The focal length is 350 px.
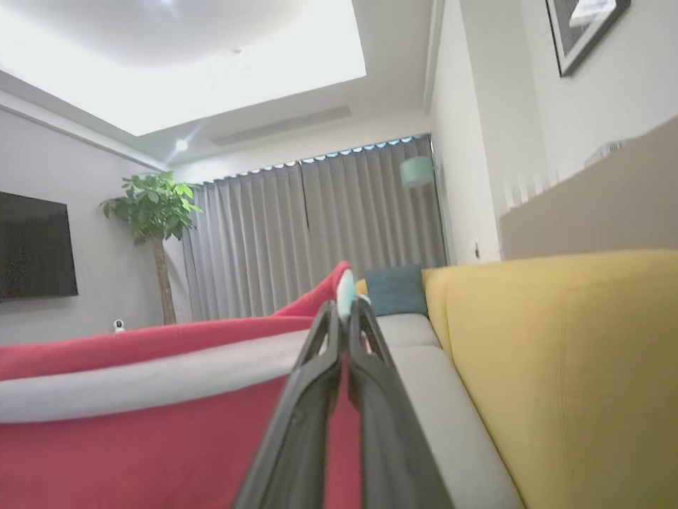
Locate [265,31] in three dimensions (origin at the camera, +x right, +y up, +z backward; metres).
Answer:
(-0.479, 1.444, -2.357)

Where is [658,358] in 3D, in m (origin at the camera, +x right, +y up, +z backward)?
(0.373, -0.120, -0.382)

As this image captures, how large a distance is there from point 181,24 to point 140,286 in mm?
2246

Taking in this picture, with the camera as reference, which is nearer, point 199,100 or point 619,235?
point 619,235

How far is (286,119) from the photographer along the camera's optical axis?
3688 mm

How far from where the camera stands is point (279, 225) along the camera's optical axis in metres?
3.96

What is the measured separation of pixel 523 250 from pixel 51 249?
9.834ft

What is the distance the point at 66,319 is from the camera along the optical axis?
251.3cm

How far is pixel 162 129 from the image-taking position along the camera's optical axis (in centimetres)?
346.7

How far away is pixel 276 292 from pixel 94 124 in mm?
2281

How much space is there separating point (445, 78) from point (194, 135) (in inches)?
99.77

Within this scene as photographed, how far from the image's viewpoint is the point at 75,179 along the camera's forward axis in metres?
2.91

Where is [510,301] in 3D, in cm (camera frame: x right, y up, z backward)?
(28.8, -7.9, -57.4)

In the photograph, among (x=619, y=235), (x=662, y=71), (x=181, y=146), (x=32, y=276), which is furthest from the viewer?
(x=181, y=146)

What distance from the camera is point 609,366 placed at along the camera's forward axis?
1.294ft

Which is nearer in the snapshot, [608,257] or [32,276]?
[608,257]

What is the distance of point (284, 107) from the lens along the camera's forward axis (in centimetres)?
346.7

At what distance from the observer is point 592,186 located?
2.727ft

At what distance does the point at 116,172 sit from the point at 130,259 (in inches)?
33.55

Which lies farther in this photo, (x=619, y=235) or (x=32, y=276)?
(x=32, y=276)

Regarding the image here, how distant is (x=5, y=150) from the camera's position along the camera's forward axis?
2.40 m

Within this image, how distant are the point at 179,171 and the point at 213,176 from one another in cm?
43.4

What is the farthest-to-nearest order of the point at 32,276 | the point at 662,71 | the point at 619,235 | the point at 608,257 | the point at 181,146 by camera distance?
1. the point at 181,146
2. the point at 32,276
3. the point at 662,71
4. the point at 619,235
5. the point at 608,257
